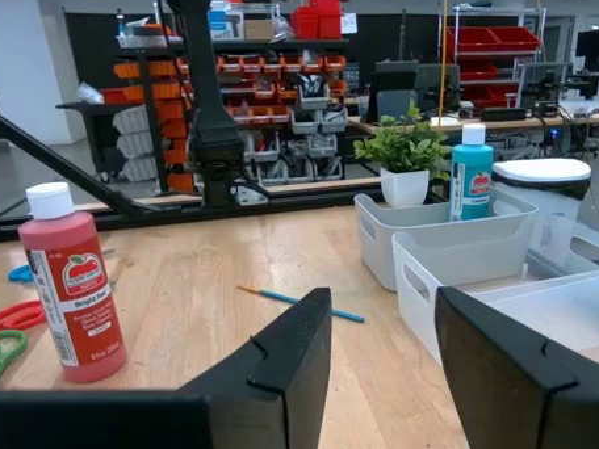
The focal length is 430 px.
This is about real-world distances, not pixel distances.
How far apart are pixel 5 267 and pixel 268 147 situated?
1934 mm

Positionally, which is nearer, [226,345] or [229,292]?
[226,345]

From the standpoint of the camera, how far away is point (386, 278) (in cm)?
46.6

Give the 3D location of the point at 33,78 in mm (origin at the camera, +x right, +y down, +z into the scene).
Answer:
(-2796, -1547, 4787)

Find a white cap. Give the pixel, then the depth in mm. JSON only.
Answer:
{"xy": [474, 134], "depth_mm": 504}

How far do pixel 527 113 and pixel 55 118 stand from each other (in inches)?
186.49

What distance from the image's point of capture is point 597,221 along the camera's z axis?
2813mm

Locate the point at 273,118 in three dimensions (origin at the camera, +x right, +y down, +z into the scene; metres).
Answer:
(-0.133, -0.579, 2.370)

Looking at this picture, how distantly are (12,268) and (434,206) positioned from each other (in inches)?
22.81

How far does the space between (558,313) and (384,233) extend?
0.607ft

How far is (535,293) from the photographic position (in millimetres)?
293

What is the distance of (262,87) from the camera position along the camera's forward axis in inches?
94.15

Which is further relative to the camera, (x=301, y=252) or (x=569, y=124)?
(x=569, y=124)

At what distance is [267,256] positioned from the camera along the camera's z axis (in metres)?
0.591

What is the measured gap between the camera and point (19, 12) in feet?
15.095

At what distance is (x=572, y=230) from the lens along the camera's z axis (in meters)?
0.410

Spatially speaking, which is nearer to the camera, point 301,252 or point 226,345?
point 226,345

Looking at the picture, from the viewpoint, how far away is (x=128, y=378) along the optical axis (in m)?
0.370

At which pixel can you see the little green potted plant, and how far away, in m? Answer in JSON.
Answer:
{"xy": [406, 158], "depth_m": 0.705}
